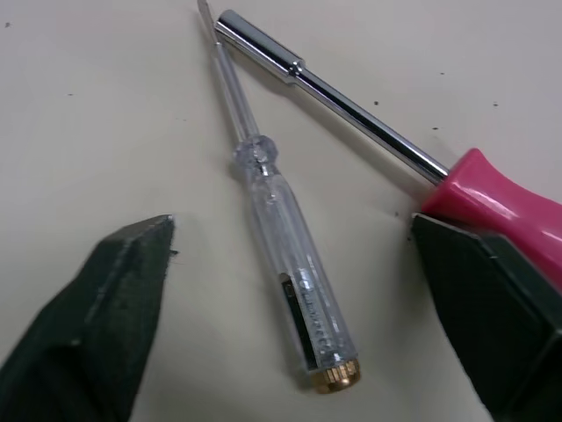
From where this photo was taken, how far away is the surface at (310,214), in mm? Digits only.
99

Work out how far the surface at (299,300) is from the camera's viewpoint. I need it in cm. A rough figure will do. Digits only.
9

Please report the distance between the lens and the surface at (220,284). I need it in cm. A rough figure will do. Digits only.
9

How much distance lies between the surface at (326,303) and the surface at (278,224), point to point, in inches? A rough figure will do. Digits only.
1

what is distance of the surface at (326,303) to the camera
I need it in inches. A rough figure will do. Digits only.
4

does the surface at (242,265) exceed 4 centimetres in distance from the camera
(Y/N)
Y

